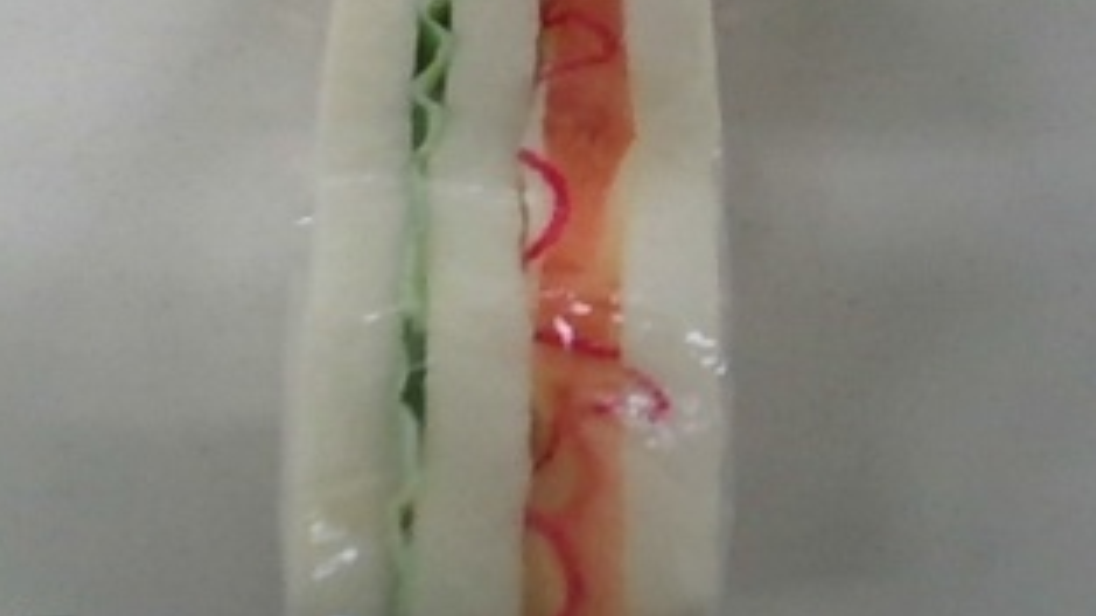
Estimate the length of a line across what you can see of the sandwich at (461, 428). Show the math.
Real span ≈ 4.8 cm
Endpoints: (286, 426), (730, 432)
Span in pixels = sqrt((730 - 286)^2 + (432 - 426)^2) = 444 px
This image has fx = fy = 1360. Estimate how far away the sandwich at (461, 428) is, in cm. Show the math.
Depth = focal length * real span / span in pixels = 1360 * 4.8 / 444 = 14.7 cm
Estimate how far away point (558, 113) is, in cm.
15.4
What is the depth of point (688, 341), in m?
0.142
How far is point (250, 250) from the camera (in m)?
0.221
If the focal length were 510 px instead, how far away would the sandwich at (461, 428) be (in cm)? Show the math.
Depth = focal length * real span / span in pixels = 510 * 4.8 / 444 = 5.5 cm
